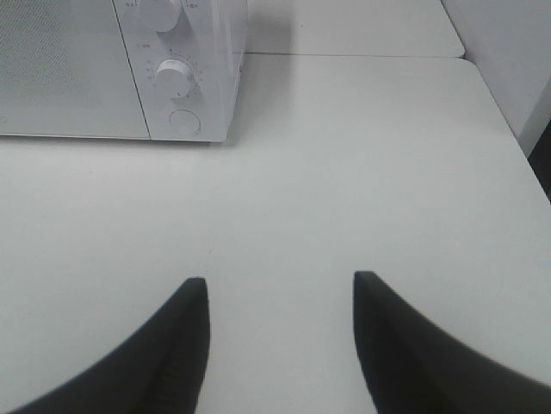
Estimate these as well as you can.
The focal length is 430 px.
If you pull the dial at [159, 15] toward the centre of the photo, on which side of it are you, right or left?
right
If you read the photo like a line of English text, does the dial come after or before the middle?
before
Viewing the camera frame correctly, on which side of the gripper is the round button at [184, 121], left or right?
left
